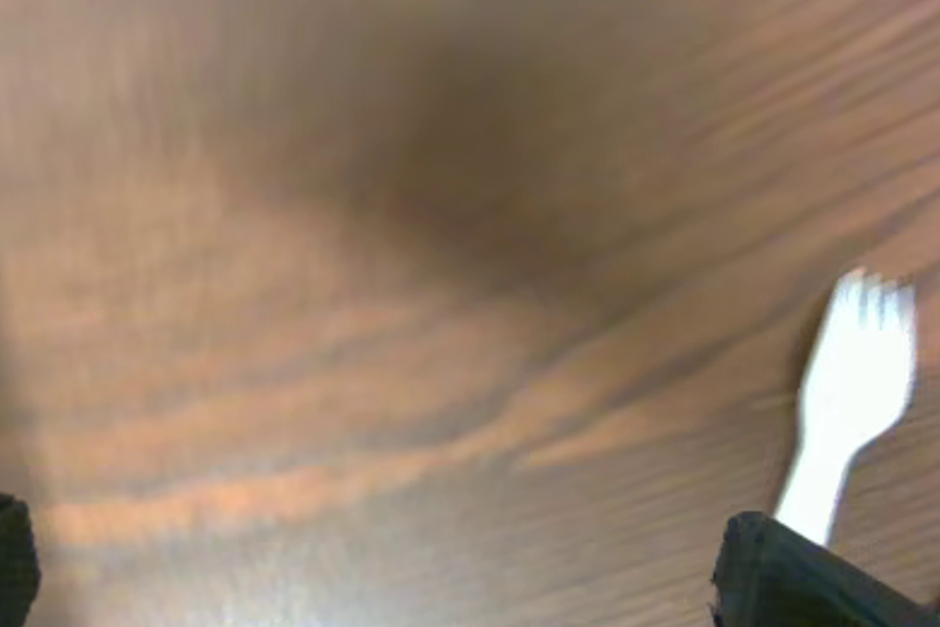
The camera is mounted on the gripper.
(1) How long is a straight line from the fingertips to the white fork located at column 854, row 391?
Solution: Roughly 0.210 metres
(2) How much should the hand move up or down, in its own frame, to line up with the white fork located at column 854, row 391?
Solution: 0.061 metres down
